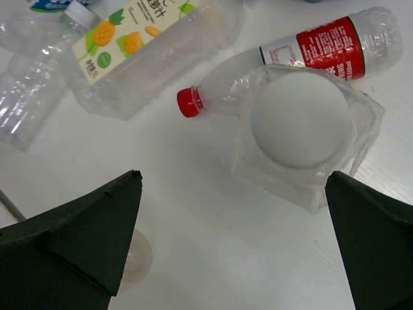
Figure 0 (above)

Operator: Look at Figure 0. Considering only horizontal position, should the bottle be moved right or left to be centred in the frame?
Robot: left
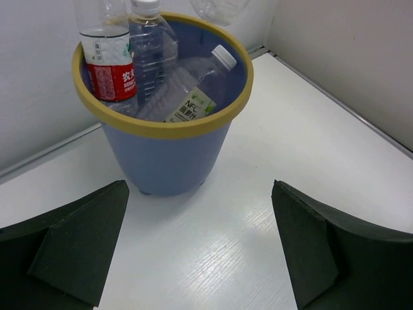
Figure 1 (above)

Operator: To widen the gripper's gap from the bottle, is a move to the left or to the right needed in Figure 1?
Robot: right
